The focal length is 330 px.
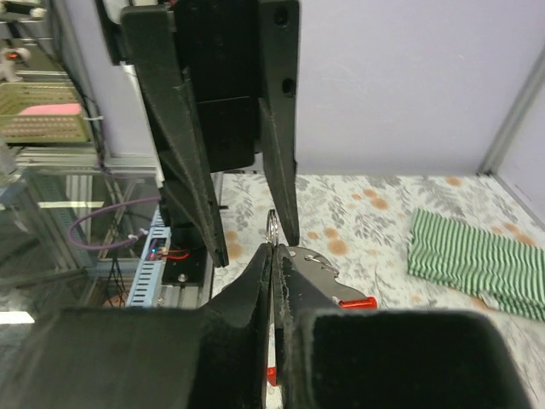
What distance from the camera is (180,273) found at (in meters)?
0.568

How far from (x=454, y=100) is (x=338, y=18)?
13.89 inches

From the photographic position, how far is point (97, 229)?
657 mm

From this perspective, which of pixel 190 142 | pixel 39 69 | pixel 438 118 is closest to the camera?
pixel 190 142

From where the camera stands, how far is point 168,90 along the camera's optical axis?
0.507 feet

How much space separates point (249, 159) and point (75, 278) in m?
0.497

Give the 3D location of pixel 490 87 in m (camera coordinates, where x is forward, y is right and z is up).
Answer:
(0.778, 0.508, 0.286)

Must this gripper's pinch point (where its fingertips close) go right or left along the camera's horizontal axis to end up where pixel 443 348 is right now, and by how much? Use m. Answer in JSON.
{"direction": "right", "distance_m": 0.017}

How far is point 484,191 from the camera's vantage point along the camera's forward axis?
820mm

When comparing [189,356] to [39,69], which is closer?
[189,356]

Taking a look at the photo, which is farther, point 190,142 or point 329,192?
point 329,192

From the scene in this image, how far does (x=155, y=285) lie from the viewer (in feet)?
1.817

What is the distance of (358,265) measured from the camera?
615 millimetres

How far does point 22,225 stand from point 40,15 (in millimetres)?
399

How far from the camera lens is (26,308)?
0.513 meters

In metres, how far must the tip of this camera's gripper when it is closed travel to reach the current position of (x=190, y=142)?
0.065

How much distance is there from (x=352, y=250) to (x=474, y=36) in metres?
0.530

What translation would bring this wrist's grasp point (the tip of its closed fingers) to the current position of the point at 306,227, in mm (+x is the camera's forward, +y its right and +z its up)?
(534, 63, -21)

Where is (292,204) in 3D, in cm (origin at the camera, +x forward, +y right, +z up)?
(16.6, 0.8, 0.2)

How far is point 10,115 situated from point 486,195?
121.9cm

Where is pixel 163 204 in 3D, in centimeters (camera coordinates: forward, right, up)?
(53.1, -17.9, 0.7)

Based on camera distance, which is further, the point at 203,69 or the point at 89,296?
the point at 89,296

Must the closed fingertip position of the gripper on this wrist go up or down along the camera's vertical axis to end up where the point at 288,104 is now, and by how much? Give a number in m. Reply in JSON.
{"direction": "up", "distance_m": 0.071}

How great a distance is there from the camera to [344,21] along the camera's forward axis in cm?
67.3

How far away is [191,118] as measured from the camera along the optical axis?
0.160m

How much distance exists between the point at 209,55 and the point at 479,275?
2.013 feet

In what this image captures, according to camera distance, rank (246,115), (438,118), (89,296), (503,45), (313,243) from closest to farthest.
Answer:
1. (246,115)
2. (89,296)
3. (313,243)
4. (503,45)
5. (438,118)
